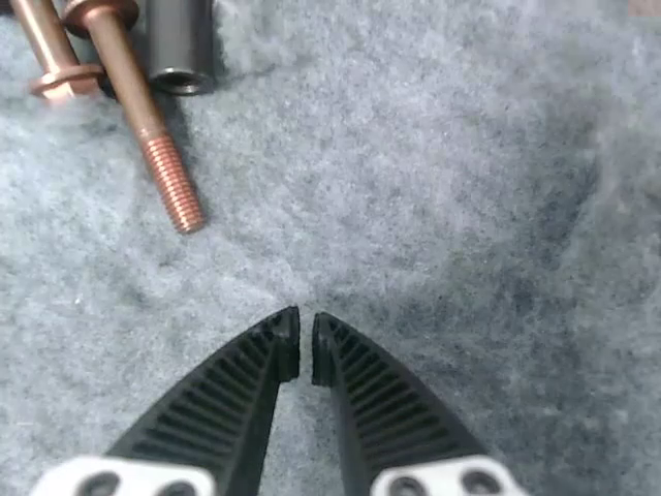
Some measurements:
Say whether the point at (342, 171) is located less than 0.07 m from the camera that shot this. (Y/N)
N
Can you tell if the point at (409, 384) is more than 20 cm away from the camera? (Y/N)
N
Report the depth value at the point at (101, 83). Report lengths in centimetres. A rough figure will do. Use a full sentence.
Measured from the camera, the point at (101, 83) is 14 cm away.
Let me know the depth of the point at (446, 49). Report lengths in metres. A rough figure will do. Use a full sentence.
Measured from the camera, the point at (446, 49) is 0.15 m away.
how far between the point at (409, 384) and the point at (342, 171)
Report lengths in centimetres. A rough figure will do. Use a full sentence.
Going straight from the point at (409, 384) to the point at (342, 171) covers 7 cm.
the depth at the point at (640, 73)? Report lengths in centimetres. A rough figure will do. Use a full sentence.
From the viewpoint of this photo, the point at (640, 73) is 16 cm away.
